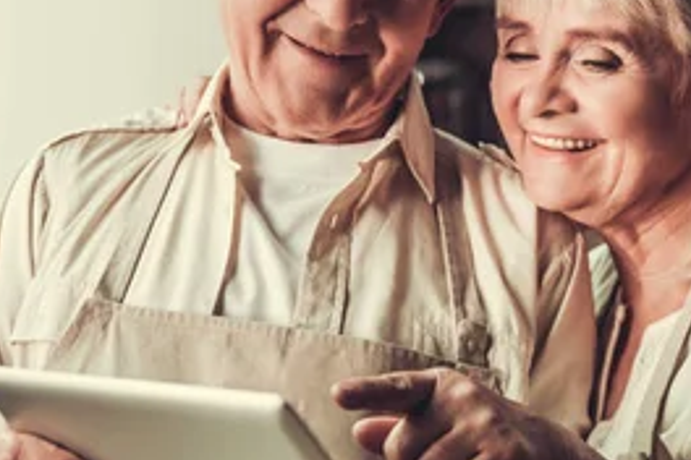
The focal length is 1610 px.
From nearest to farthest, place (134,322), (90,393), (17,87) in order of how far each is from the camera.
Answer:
(90,393) < (134,322) < (17,87)

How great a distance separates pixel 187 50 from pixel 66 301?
1.22 metres

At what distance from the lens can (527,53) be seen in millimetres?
1578

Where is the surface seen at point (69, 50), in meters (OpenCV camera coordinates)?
(-0.44, -0.28, 2.56)

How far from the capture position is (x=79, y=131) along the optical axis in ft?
5.08

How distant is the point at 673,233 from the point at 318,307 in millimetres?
373

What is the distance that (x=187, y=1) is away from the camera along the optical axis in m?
2.60

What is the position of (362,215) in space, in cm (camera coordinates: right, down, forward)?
(2, -1, 148)

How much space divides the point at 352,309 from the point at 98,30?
1.25 metres

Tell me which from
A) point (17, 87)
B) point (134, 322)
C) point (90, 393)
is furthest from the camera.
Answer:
point (17, 87)

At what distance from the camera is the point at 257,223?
1475 millimetres

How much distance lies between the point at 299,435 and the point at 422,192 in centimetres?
58

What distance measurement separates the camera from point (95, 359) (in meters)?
1.41

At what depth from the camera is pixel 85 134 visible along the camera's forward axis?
1535mm

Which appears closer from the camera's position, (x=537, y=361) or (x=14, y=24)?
(x=537, y=361)

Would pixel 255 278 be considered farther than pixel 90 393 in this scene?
Yes

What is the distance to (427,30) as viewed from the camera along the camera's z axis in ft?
4.93

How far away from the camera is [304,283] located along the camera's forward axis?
56.9 inches

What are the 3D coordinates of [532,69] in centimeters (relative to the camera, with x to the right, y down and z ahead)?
(18, -16, 156)

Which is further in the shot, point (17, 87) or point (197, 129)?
point (17, 87)

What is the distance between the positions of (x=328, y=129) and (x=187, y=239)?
17cm

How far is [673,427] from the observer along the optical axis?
137cm

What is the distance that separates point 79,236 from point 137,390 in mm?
461
